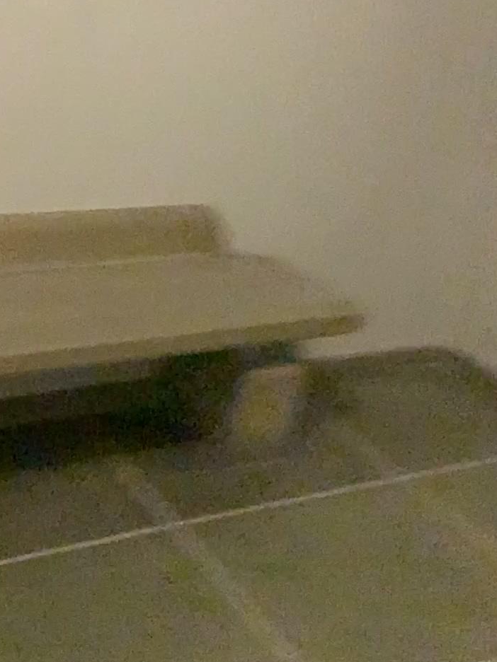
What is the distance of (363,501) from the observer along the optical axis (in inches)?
117

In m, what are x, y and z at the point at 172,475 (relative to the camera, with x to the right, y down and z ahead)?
(-0.20, 0.37, 2.97)

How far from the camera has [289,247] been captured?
3519mm

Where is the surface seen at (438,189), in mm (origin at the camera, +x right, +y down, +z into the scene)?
(617, -462, 3693)

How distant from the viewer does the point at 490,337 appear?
365 cm

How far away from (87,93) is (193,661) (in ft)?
4.80

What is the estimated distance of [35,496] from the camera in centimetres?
280

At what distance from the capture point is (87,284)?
9.50 feet

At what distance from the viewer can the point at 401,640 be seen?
8.02 feet

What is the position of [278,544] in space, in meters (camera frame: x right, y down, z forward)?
(0.07, 0.50, 2.73)

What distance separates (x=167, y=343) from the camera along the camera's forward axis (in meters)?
2.71

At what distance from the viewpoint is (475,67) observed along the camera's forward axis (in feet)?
11.6

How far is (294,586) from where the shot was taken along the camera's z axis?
8.45 ft
